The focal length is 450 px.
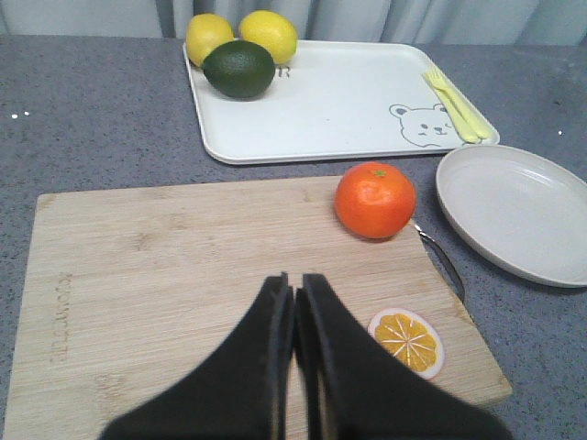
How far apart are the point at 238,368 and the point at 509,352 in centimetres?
36.1

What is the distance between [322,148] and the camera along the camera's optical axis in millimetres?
514

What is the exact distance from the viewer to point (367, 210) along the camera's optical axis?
379 millimetres

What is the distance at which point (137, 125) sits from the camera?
492mm

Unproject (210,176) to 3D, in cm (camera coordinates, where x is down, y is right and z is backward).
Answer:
(-2.3, -8.5, -45.4)

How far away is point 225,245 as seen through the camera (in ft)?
1.235

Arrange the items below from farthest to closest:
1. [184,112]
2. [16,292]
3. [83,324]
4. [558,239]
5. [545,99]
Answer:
1. [545,99]
2. [184,112]
3. [558,239]
4. [16,292]
5. [83,324]

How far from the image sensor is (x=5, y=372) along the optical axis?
29.3 centimetres

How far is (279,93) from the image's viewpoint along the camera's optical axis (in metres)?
0.581

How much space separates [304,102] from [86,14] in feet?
1.010

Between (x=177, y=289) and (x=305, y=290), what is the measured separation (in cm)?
25.2

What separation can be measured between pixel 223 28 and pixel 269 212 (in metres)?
0.278

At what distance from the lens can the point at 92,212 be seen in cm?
37.6

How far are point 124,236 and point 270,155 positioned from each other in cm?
17.3

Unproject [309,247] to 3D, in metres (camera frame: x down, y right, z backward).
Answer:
(0.042, 0.013, -0.390)

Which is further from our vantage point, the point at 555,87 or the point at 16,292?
the point at 555,87

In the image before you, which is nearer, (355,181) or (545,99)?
(355,181)

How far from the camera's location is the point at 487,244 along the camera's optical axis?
0.445m

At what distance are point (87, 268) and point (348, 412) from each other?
1.059 ft

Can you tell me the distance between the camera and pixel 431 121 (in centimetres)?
59.6

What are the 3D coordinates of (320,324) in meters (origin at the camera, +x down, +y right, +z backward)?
(0.025, 0.005, -0.089)

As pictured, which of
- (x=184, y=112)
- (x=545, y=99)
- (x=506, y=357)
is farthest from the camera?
(x=545, y=99)

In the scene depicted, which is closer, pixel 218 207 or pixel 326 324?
pixel 326 324
